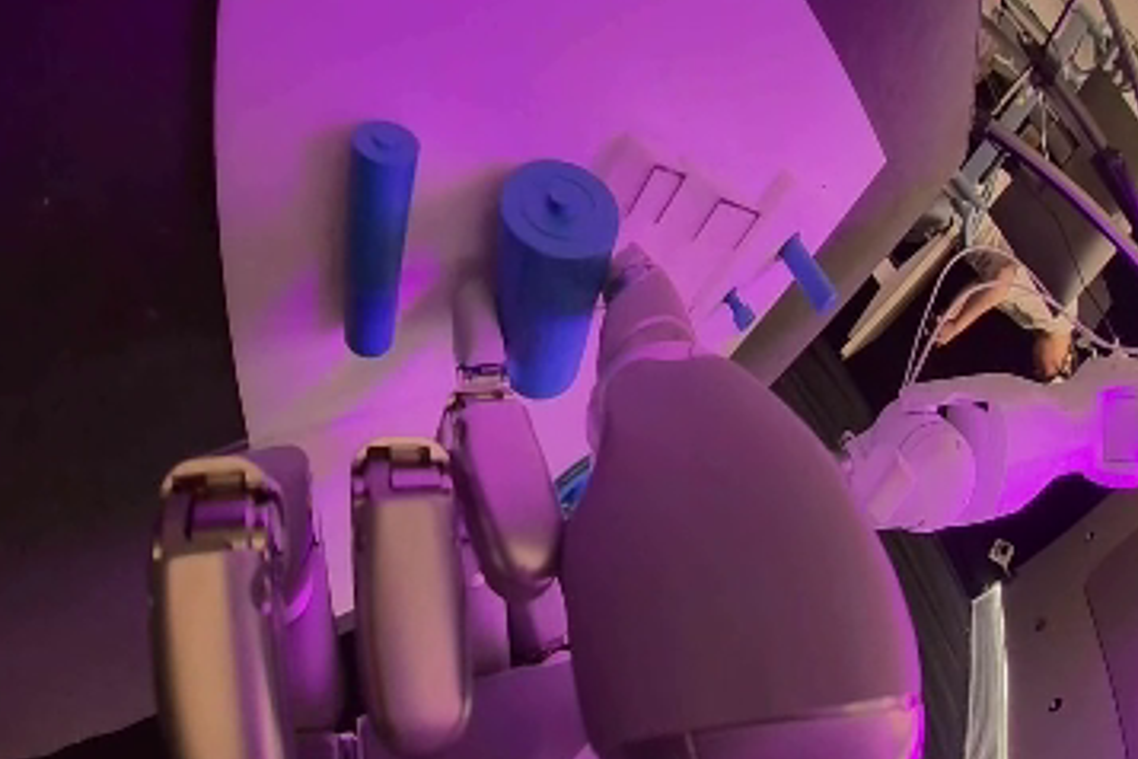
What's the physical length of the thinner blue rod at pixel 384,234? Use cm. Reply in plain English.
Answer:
Judging from the image, the thinner blue rod at pixel 384,234 is about 4.8 centimetres long.
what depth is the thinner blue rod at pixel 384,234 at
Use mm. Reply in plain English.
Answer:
Seen from the camera, the thinner blue rod at pixel 384,234 lies at a depth of 83 millimetres.
